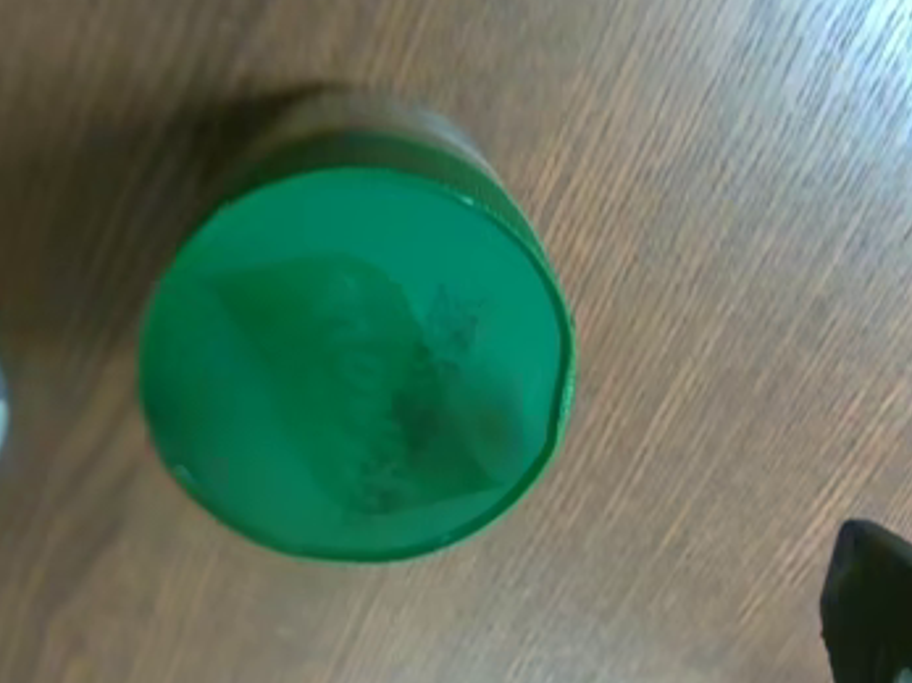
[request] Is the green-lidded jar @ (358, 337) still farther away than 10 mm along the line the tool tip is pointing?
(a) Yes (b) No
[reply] (a) Yes
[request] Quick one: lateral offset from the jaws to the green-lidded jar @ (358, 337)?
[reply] left 5 mm
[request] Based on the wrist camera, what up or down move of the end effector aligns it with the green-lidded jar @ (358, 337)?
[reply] up 8 mm
